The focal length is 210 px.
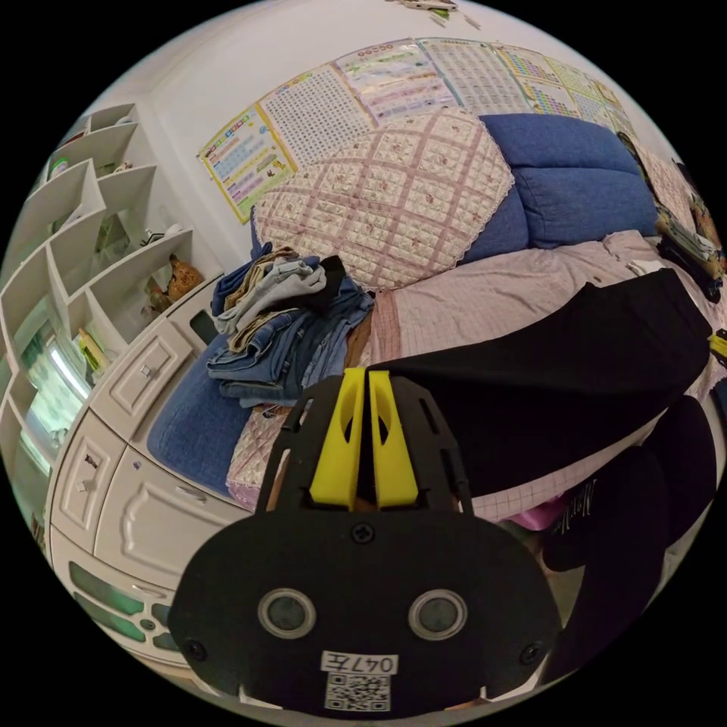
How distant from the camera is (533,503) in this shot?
0.904 ft

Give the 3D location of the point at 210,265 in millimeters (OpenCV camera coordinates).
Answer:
(-1241, -825, 1283)

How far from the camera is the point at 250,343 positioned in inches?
18.95

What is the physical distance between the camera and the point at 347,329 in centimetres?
78.4

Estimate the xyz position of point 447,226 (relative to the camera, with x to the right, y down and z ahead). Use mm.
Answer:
(335, -598, 735)

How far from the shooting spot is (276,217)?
0.869 metres

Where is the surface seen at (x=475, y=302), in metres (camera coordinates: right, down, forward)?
(0.385, -0.241, 0.680)

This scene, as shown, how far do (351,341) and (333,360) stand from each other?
0.135 metres

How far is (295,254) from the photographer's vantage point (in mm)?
721

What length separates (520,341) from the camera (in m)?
0.488

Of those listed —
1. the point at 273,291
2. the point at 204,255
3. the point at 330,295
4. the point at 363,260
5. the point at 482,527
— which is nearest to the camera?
the point at 482,527

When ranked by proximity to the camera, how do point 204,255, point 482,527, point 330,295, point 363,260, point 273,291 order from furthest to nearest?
1. point 204,255
2. point 363,260
3. point 330,295
4. point 273,291
5. point 482,527

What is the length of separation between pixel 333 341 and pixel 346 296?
19.6 cm

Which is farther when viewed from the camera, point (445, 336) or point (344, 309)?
point (344, 309)

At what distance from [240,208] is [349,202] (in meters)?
1.126

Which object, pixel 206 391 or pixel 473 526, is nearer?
pixel 473 526

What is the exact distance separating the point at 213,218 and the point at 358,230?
1.449 m

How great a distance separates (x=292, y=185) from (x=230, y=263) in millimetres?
962

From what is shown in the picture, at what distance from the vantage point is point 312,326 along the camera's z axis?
0.652 meters

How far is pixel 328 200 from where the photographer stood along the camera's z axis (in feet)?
2.608

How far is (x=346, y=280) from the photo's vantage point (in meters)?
0.816

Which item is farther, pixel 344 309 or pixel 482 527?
pixel 344 309

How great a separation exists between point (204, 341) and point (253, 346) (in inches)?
39.75
